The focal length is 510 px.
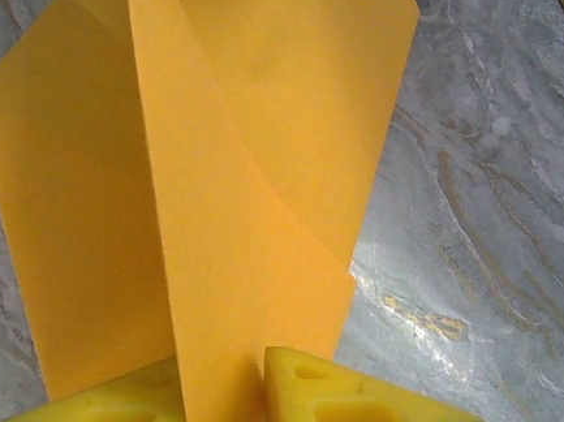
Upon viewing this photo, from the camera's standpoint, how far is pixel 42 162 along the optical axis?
10.9 cm

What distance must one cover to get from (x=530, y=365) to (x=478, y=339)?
0.61 inches

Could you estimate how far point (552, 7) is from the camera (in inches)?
7.85

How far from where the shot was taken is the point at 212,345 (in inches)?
3.06

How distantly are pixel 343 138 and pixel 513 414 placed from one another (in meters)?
0.079

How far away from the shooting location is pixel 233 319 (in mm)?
84

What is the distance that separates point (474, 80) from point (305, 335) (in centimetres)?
10.7

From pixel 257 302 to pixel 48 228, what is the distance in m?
0.048

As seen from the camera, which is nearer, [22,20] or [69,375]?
[69,375]

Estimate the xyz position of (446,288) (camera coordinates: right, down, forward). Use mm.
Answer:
(42, 20, 137)

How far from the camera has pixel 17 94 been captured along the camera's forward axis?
112mm

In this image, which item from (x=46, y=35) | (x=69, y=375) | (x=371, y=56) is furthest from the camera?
(x=371, y=56)

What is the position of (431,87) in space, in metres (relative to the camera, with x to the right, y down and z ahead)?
(0.046, -0.039, 0.162)

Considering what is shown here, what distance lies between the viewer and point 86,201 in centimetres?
10.8

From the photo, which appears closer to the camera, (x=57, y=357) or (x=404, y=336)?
(x=57, y=357)

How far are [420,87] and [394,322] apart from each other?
0.074 metres

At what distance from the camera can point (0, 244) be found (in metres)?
0.102

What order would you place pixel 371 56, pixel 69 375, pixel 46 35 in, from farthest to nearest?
pixel 371 56, pixel 46 35, pixel 69 375

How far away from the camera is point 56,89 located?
115 millimetres

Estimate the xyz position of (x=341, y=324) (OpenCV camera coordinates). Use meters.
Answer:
(0.014, 0.027, 0.123)

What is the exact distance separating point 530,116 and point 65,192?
0.146 metres

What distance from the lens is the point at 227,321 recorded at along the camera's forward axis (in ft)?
0.268
